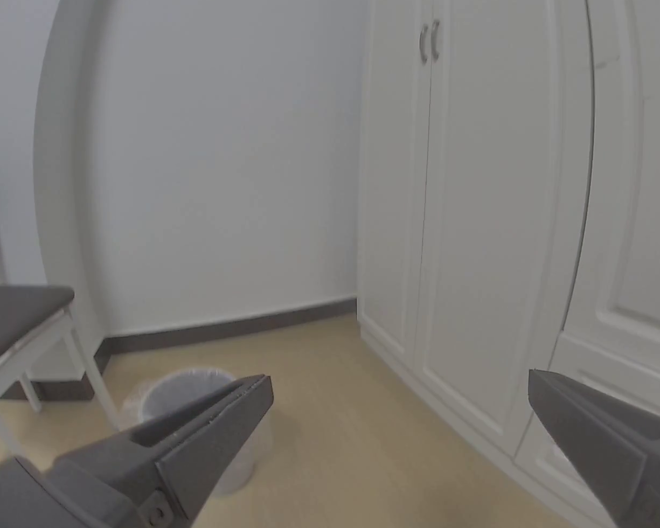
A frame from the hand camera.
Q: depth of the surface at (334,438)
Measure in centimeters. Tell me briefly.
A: From where the picture was taken, the surface at (334,438) is about 72.1cm away.
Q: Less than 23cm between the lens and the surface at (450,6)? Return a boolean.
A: False
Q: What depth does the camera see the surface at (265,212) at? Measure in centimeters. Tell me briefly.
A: Seen from the camera, the surface at (265,212) lies at a depth of 113.3cm.
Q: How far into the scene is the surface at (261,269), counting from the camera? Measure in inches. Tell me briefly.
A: The surface at (261,269) is at a depth of 47.1in.
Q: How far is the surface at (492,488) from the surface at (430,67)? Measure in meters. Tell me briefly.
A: The distance from the surface at (492,488) to the surface at (430,67) is 1.062m.
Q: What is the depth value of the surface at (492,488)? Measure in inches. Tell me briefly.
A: The surface at (492,488) sits 19.4in from the camera.
